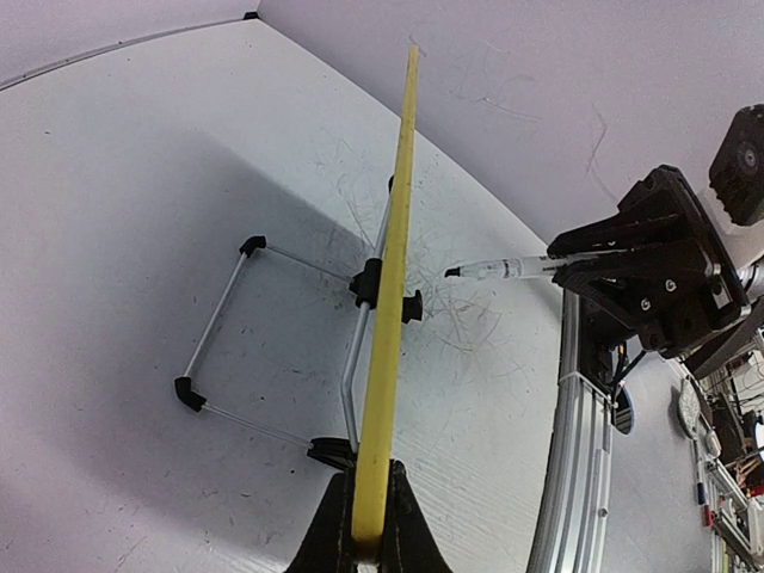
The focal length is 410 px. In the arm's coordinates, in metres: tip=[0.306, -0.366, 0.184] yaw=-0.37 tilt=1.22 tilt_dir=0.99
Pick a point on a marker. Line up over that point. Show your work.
Marker: at (507, 269)
Where the gripper would land: (230, 526)
Gap right in the image ~ 0.069 m
Gap up in the image ~ 0.101 m
Image right, in the arm's axes = (cos(yaw), sin(yaw)) = (cos(-0.37), sin(-0.37)) = (0.932, -0.362)
Image up, in the arm's axes = (-sin(yaw), cos(yaw)) = (0.362, 0.932)
Move = gap right * image right + gap up * image up = 0.069 * (0.932, -0.362) + 0.101 * (0.362, 0.932) = (0.101, 0.069) m
Goal = tip + move = (0.306, -0.366) + (0.101, 0.069) = (0.407, -0.297) m
Length of the move = sqrt(0.101**2 + 0.069**2) = 0.122 m
Already lined up (within 0.02 m)? 0.122 >= 0.02, so no
